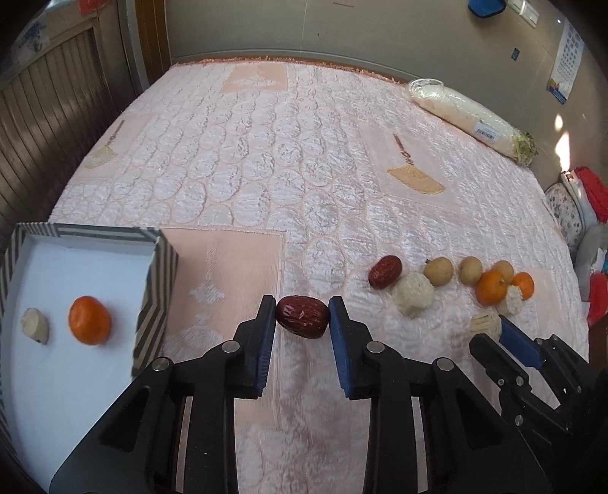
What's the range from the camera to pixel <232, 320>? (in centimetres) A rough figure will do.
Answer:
14 centimetres
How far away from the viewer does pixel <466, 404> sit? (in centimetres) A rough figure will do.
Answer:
5 centimetres
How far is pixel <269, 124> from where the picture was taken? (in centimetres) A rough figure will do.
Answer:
24 centimetres
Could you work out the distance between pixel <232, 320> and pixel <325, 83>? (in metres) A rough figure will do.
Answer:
0.38 metres
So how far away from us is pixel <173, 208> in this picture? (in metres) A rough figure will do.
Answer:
0.17 metres
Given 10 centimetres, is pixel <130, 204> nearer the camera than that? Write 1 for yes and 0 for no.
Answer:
0
